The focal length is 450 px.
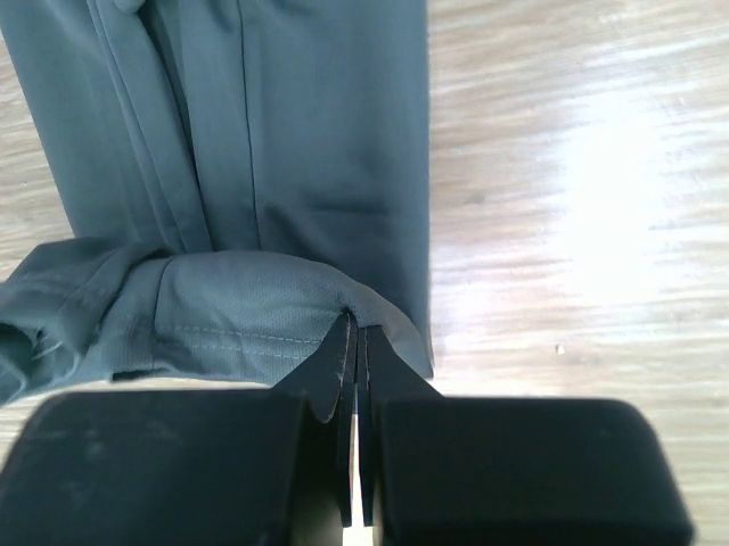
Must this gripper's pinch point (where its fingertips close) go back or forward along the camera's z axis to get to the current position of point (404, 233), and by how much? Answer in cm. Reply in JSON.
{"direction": "forward", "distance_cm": 7.0}

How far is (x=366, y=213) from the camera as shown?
8.67 inches

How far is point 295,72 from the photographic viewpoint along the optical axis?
20.4cm

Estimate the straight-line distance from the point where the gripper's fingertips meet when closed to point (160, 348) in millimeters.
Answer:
77

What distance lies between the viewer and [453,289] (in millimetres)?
231

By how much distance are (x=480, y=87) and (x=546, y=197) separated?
58 millimetres

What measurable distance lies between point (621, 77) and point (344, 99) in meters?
0.117

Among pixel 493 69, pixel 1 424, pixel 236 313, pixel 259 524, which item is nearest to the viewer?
pixel 259 524

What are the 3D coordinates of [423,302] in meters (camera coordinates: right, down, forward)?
(0.030, 0.015, 0.233)

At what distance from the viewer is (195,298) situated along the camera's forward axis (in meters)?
0.165

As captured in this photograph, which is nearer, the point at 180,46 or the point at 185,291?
the point at 185,291

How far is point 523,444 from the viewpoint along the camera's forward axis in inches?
1.28

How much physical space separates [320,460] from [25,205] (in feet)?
0.991

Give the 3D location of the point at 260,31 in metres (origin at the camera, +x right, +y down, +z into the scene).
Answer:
(-0.048, -0.110, 0.201)

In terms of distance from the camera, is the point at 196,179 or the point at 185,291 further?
the point at 196,179

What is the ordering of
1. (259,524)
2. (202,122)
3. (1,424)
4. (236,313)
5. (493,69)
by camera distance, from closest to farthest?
(259,524) → (236,313) → (493,69) → (202,122) → (1,424)

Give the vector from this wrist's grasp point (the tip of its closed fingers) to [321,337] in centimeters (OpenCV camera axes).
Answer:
(-1.2, 0.4, 0.4)

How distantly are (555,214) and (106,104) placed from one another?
23.1 centimetres

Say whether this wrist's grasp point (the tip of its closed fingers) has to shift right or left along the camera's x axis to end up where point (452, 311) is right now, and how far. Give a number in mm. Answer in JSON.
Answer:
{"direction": "right", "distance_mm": 48}

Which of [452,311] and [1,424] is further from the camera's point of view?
[1,424]

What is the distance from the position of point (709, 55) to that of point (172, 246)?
0.259 m

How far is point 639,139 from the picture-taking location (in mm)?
189

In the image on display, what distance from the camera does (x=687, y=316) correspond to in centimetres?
21.1

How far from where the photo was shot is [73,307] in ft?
0.518

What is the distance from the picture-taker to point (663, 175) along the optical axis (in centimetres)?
19.2

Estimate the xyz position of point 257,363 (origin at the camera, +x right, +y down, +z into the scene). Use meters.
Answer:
(-0.039, 0.033, 0.161)

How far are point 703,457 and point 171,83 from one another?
338 mm
